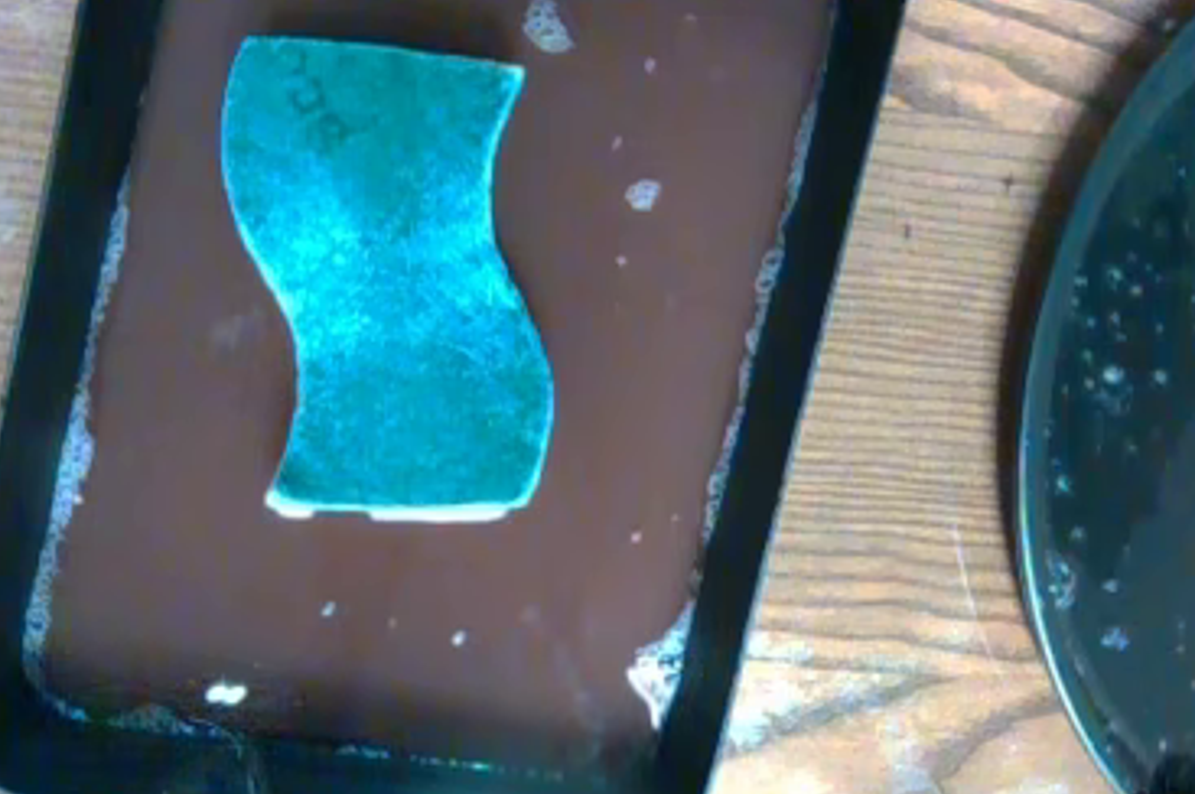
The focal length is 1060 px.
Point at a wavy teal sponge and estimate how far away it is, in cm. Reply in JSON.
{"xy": [359, 125], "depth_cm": 25.3}
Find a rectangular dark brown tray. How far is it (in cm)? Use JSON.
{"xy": [63, 759], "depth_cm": 26.7}
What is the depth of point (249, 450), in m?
0.282
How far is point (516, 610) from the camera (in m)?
0.307
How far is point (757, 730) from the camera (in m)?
0.340
